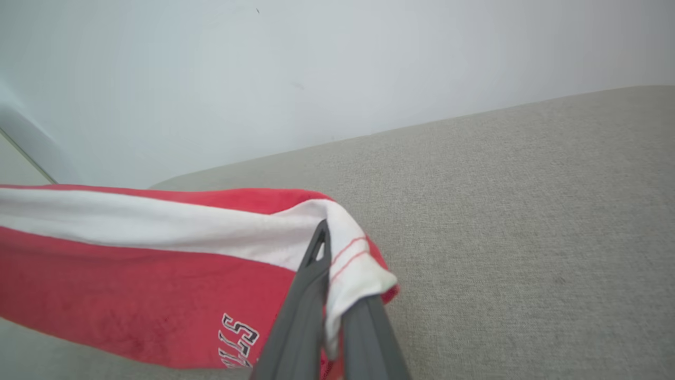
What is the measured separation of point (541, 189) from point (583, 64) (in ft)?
1.471

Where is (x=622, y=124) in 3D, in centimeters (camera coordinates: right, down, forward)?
(30.4, -6.9, 25.7)

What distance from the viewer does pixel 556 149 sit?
25.2 cm

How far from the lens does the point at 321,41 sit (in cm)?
54.1

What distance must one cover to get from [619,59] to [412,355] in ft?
2.149

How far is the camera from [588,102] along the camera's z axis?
1.014ft

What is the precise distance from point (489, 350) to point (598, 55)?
60.4 centimetres

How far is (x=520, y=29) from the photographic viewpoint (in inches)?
17.86

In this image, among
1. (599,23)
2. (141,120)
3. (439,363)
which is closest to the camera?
(439,363)

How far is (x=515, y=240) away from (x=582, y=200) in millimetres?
69

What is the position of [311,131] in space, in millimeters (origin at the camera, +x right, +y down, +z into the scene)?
(-63, -151, 678)

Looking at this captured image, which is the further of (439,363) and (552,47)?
(552,47)

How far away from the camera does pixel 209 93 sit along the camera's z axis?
677 mm

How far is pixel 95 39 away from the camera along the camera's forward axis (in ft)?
2.073

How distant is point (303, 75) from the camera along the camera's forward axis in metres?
0.595

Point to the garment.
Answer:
[148, 275]

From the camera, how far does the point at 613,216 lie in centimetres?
17.9
